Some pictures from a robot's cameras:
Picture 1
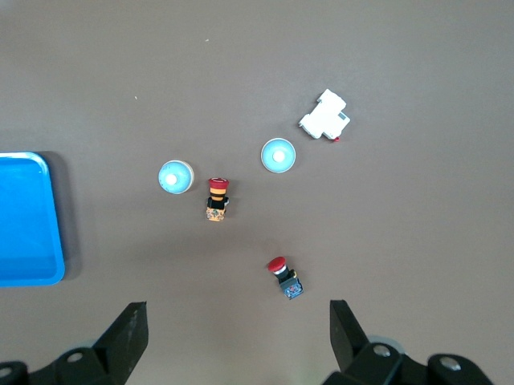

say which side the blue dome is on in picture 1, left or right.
Left
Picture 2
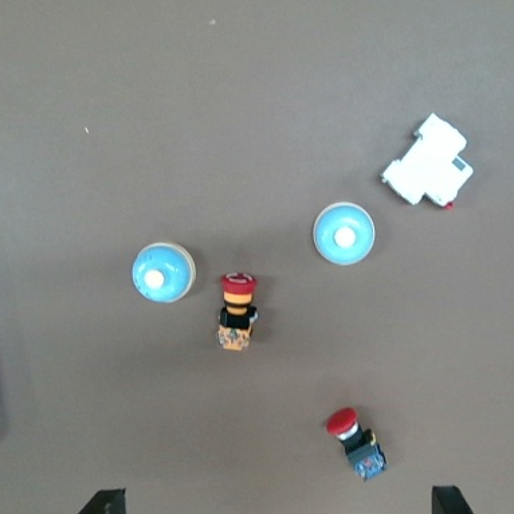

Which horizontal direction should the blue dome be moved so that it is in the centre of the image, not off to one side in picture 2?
Right
